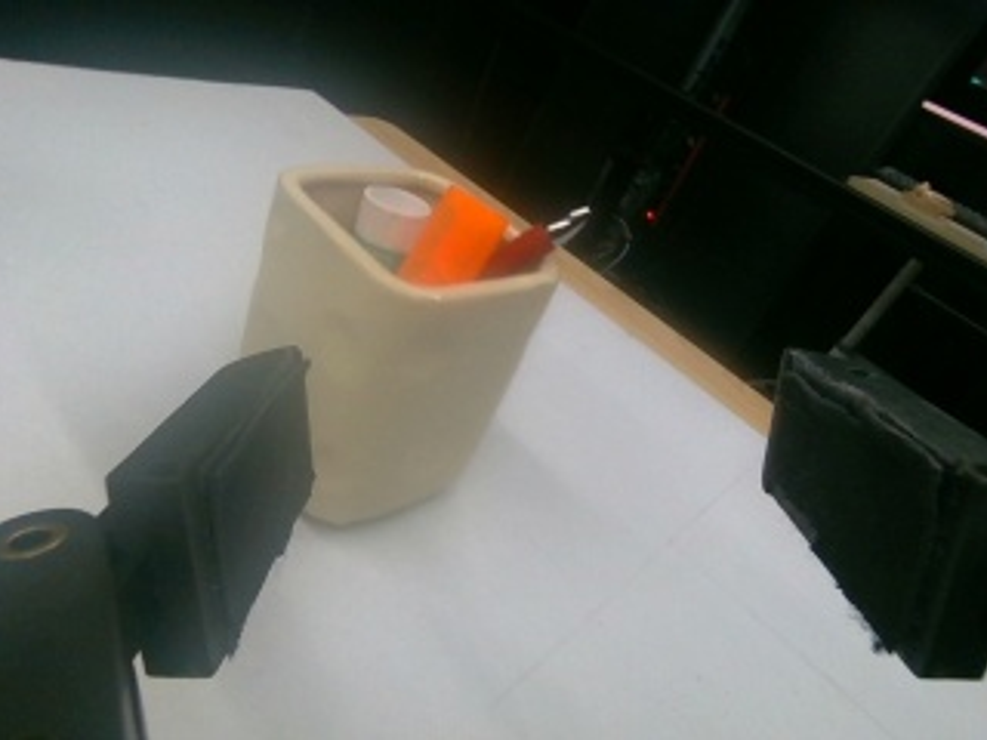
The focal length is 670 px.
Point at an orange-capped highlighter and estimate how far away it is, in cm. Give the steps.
Pixel: (448, 254)
Edges: (426, 229), (484, 263)
Span in pixels = √((484 - 426)² + (263 - 229)²) = 67 px
Real span ≈ 2.3 cm
Depth = focal length · real span / span in pixels = 670 · 2.3 / 67 = 23.0 cm
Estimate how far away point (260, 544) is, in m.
0.081
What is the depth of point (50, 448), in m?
0.231
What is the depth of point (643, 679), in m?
0.246
